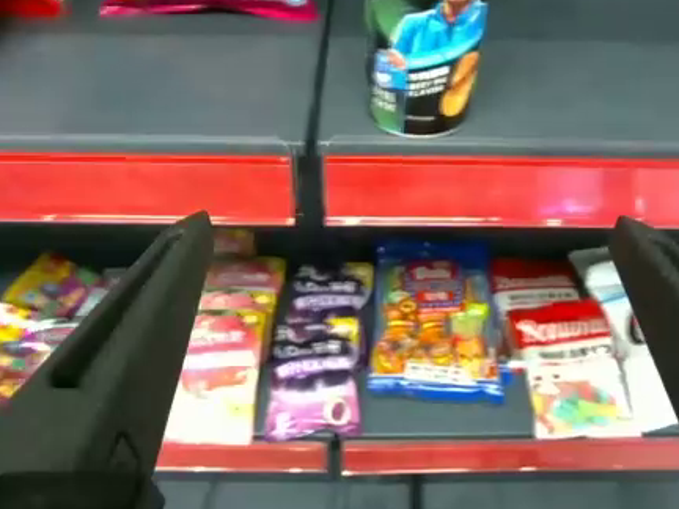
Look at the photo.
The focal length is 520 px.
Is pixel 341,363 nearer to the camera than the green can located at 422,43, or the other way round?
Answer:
green can located at 422,43
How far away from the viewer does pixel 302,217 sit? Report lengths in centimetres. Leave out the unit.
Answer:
30.2
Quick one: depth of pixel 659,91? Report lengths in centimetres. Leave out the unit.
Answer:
31.9
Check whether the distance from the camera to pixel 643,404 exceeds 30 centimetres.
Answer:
Yes.
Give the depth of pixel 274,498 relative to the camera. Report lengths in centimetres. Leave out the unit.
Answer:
93.1
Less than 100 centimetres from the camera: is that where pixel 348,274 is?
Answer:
Yes.
